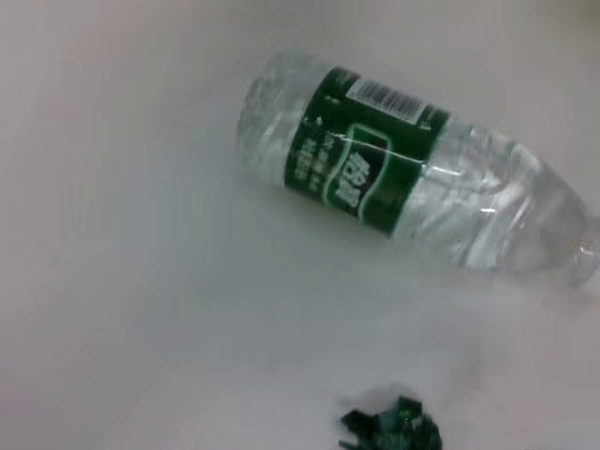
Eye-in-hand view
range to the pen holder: not visible
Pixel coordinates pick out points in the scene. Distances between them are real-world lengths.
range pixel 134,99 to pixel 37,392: 15.4 cm
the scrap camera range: 24.3 cm
